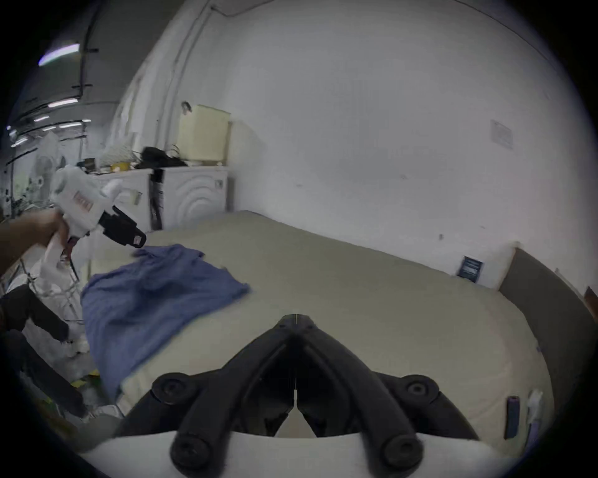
| the point at x=244, y=135 distance from viewpoint (inches) | 49.0 |
| the point at x=218, y=325 z-depth (inches) | 14.1 |
| distance from the point at x=208, y=307 to the point at x=256, y=175 (inches) | 44.3 |
| closer to camera (the point at x=177, y=139 vs the point at x=208, y=307) | point at x=208, y=307 |
| closer to camera (the point at x=256, y=175 vs the point at x=350, y=302) | point at x=350, y=302 |
